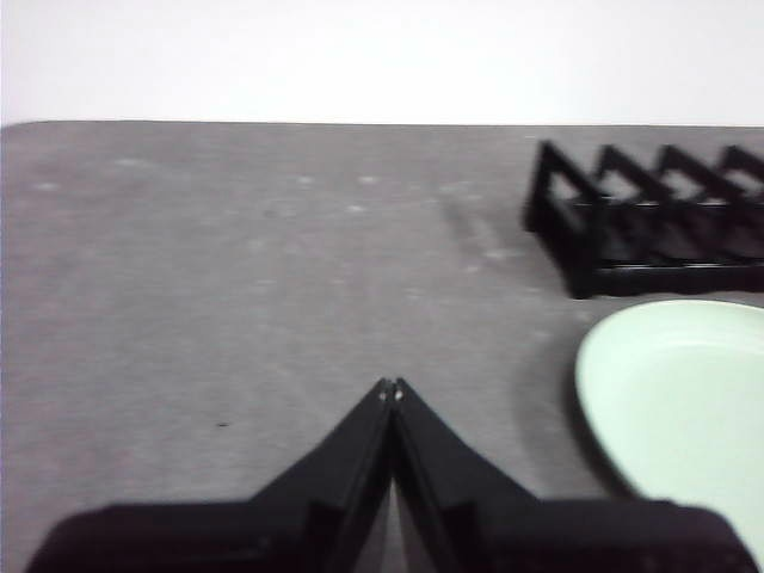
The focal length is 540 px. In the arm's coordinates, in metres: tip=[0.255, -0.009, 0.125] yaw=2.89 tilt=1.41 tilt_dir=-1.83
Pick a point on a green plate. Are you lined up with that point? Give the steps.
Green plate: at (687, 412)
Spot straight below the gripper: below the picture
Offset right in the picture ≈ 0.165 m
Offset up in the picture ≈ 0.119 m
Picture right, in the arm's axes = (cos(yaw), sin(yaw)) = (cos(2.89), sin(2.89)) = (-0.969, 0.249)
Picture up, in the arm's axes = (-sin(yaw), cos(yaw)) = (-0.249, -0.969)
Move = offset right × picture right + offset up × picture up = 0.165 × (-0.969, 0.249) + 0.119 × (-0.249, -0.969) = (-0.190, -0.074) m
Goal = tip + move = (0.255, -0.009) + (-0.190, -0.074) = (0.065, -0.083) m
Distance to move = √((-0.190)² + (-0.074)²) = 0.204 m
Lined up (within 0.02 m)? 0.204 ≥ 0.02, so no
